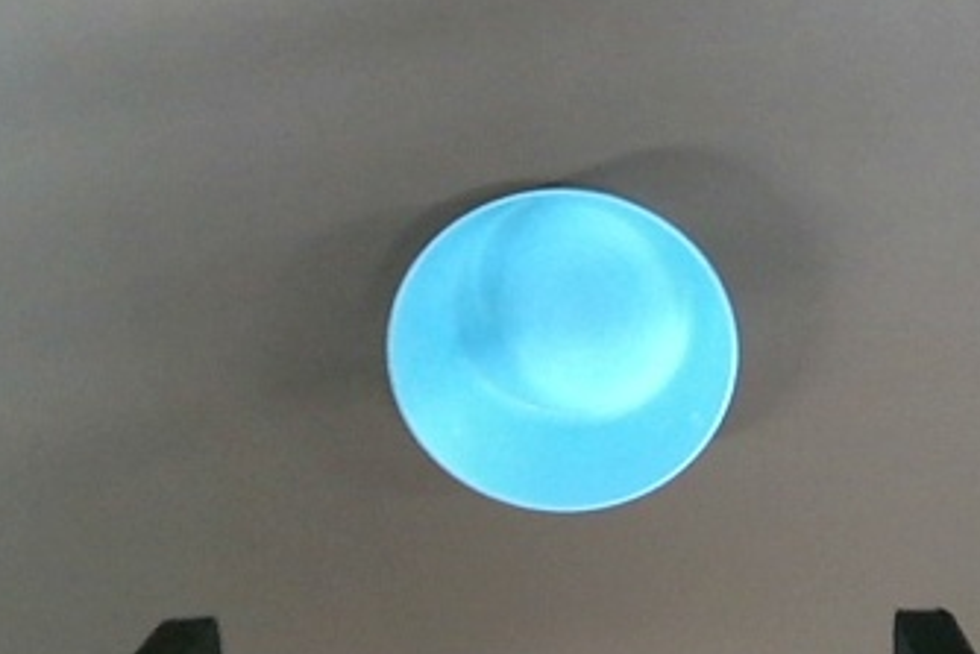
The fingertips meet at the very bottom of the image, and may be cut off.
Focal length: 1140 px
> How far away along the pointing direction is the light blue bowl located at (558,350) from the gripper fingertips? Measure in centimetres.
26.5 cm
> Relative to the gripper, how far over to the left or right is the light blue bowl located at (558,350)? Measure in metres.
Left: 0.016 m
